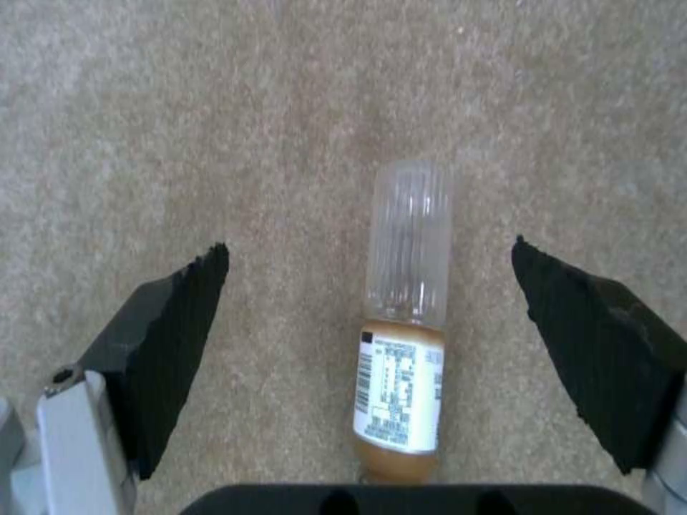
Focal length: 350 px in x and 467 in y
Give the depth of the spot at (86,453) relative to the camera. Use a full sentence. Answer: Measured from the camera, the spot at (86,453) is 61 millimetres away.
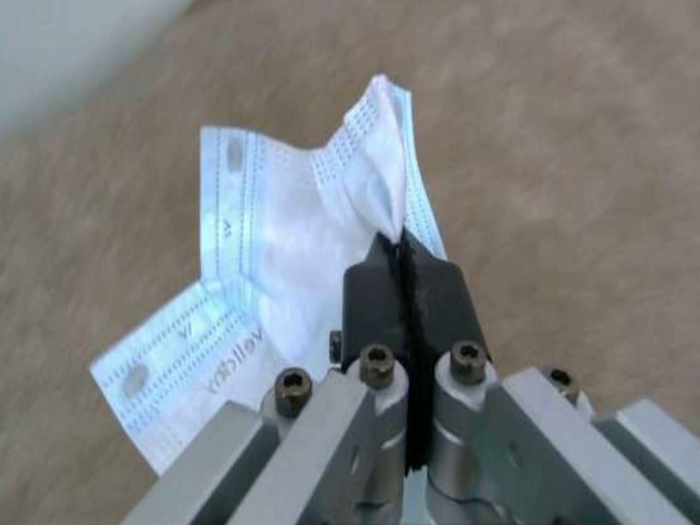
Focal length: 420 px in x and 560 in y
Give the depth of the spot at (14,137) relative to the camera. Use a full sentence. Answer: Measured from the camera, the spot at (14,137) is 416 millimetres away.
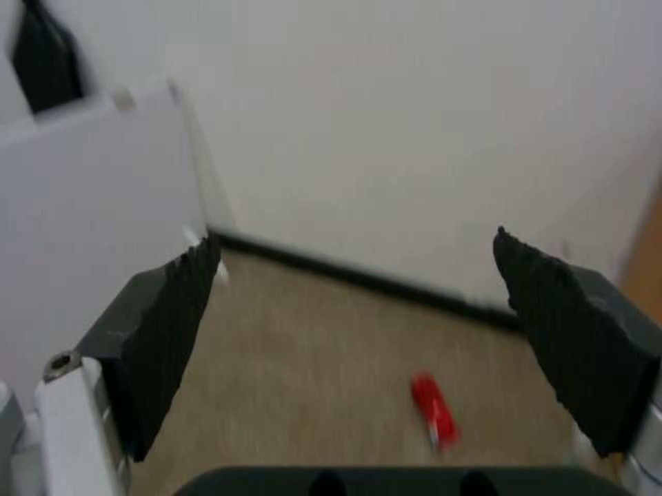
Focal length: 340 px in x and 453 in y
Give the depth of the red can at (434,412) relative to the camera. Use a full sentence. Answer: Measured from the camera, the red can at (434,412) is 655 millimetres away.
